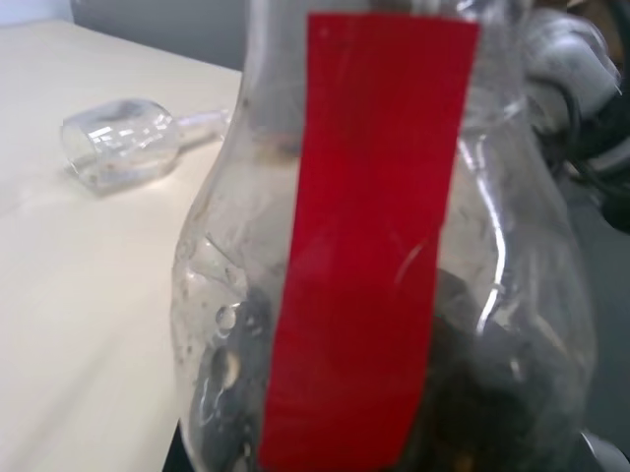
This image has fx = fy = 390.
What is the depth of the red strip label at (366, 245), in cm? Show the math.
Actual size ≈ 2.3 cm
Edges: (292, 237), (437, 253)
Size in the image = √((437 - 292)² + (253 - 237)²) = 146 px
Depth = focal length · actual size / size in the image = 390 · 2.3 / 146 = 6.1 cm
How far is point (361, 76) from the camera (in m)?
0.060
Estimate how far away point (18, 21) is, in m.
0.680
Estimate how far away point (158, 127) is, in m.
0.383
